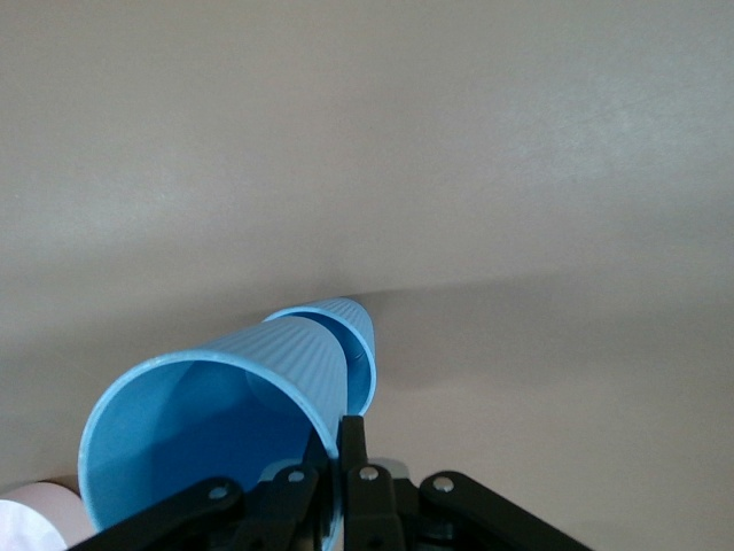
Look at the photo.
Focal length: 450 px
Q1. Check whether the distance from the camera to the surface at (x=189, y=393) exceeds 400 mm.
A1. No.

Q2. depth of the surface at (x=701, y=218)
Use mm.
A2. About 324 mm from the camera.

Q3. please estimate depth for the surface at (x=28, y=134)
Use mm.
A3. 380 mm.

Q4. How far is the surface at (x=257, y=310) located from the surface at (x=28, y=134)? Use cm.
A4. approx 25.1 cm

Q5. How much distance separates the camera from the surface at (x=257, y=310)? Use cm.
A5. The depth is 37.7 cm.

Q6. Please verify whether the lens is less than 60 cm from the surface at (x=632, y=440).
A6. Yes.

